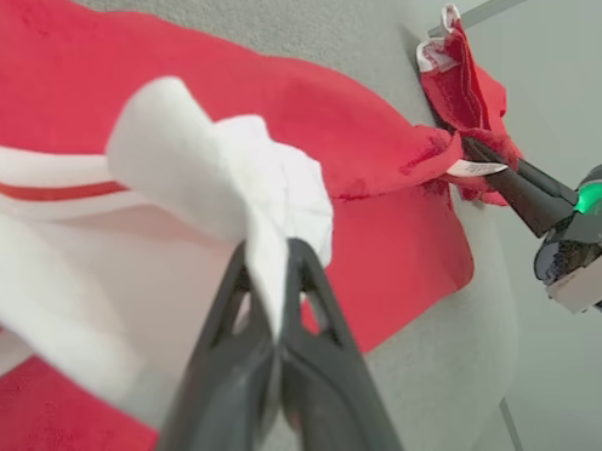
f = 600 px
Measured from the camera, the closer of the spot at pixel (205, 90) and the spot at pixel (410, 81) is the spot at pixel (205, 90).
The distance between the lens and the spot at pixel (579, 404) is 1.438 m.
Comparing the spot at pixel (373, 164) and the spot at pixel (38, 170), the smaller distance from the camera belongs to the spot at pixel (38, 170).
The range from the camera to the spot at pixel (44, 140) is 0.166 m.
